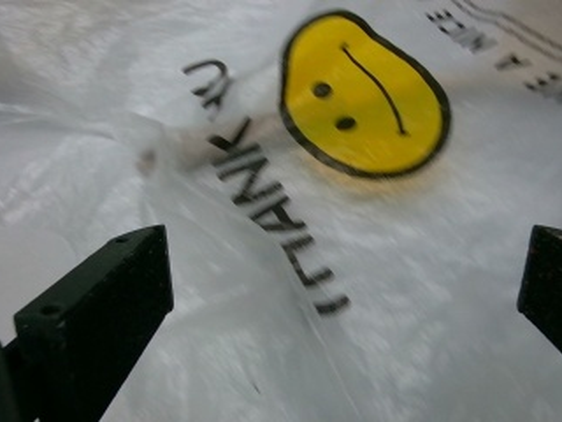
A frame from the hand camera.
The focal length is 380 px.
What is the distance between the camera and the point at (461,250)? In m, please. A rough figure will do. 0.18m, roughly.
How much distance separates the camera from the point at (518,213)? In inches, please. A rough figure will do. 7in.
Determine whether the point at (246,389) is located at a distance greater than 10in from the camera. no
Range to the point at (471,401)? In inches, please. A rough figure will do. The depth is 6in.
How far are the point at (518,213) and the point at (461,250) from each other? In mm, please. I'd say 39mm.
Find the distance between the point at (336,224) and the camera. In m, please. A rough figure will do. Estimated at 0.19m.
